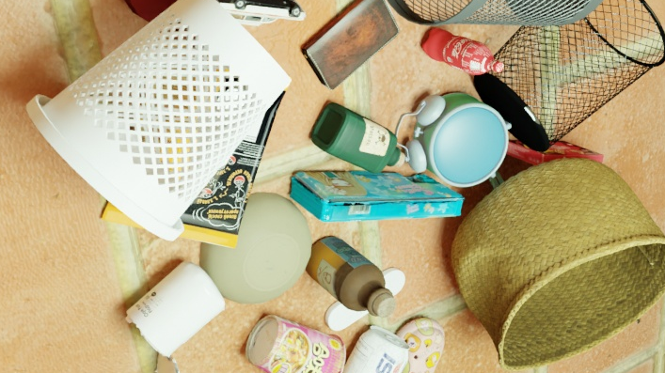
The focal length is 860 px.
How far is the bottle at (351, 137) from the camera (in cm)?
112.2
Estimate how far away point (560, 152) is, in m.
1.298
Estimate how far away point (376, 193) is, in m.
1.125
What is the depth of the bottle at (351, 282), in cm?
113.4
